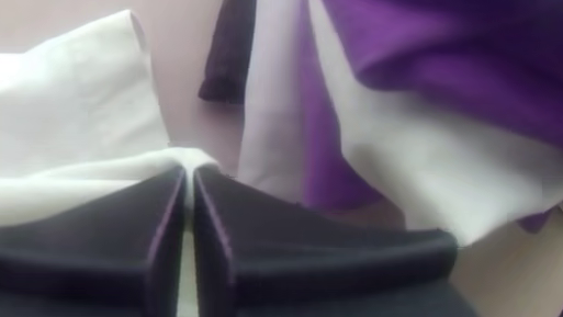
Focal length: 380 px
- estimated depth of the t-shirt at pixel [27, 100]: 13 cm
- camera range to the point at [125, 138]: 14 cm
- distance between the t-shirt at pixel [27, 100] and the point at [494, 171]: 17 cm
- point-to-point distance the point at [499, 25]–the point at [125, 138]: 14 cm
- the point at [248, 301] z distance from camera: 4 cm
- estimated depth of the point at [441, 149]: 9 cm
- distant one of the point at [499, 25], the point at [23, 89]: the point at [23, 89]
